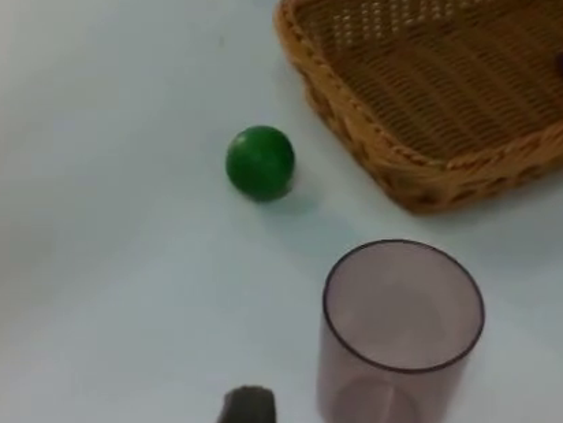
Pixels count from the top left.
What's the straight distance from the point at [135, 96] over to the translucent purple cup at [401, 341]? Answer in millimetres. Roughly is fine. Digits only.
279
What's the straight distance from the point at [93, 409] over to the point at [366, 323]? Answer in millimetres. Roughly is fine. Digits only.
148
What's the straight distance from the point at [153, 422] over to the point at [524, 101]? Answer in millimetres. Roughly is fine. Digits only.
338
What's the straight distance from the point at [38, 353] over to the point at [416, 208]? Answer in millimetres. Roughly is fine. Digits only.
238
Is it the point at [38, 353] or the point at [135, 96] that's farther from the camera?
point at [135, 96]
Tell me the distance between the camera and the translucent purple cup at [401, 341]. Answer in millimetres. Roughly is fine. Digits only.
415
